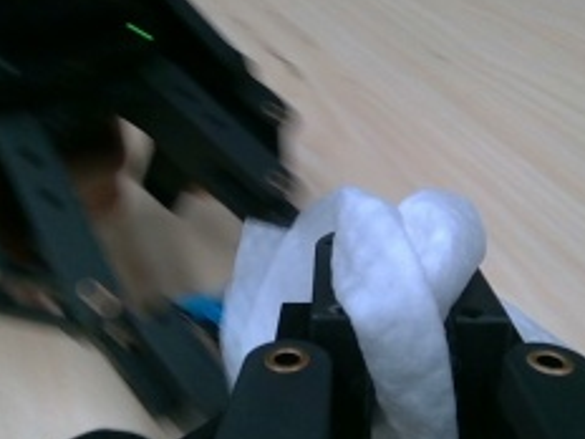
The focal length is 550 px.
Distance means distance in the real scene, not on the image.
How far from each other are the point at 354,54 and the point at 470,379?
28.1cm

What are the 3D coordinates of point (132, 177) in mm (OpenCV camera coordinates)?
(-73, -19, 258)

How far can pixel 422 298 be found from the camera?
0.239 ft

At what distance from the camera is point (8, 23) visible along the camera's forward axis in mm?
127

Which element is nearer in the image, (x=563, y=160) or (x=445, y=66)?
(x=563, y=160)

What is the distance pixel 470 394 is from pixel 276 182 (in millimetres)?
84

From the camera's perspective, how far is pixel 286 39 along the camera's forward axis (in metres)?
0.345

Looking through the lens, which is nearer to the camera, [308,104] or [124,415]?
[124,415]

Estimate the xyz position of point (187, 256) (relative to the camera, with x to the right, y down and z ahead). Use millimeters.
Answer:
(-41, 15, 221)

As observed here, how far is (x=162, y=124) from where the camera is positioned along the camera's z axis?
15.1 centimetres

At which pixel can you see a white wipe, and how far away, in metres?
(402, 296), 0.073 metres

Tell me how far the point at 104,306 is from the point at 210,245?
0.112 metres

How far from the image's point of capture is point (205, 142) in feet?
0.476

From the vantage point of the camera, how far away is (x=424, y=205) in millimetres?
85

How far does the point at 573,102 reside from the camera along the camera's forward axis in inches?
10.93

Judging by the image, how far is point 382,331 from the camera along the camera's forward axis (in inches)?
2.81

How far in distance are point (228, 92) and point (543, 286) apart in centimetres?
13.3
